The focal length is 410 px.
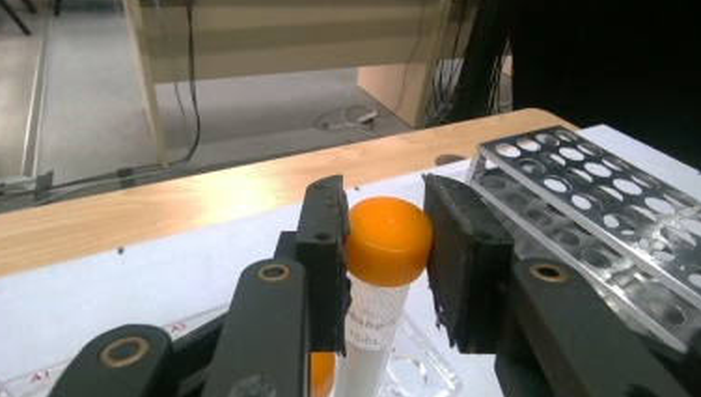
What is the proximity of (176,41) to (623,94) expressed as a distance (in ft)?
4.283

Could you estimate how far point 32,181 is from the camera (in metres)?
1.412

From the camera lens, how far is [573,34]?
3.813 ft

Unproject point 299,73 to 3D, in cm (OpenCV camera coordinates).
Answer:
(-30.8, -74.7, 243.0)

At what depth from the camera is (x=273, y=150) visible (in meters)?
1.707

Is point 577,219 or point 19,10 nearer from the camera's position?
point 577,219

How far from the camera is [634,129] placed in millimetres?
1055

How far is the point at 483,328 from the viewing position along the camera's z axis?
84 millimetres

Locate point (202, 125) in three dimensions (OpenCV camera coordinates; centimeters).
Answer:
(-67.3, -32.9, 182.6)

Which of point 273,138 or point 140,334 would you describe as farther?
point 273,138

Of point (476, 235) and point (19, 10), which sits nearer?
point (476, 235)

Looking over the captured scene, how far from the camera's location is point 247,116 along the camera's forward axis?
193.7 centimetres

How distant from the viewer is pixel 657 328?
0.752 ft

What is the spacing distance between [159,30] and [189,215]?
1.142 metres

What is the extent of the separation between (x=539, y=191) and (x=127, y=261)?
28.9cm

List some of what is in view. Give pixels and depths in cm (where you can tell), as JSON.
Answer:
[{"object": "clear plastic rack", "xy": [418, 383]}, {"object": "clear tube", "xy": [388, 233]}, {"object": "perforated metal rack", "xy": [601, 205], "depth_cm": 26.5}]

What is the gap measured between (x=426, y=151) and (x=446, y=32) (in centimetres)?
140.2

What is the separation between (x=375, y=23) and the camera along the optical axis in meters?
1.559
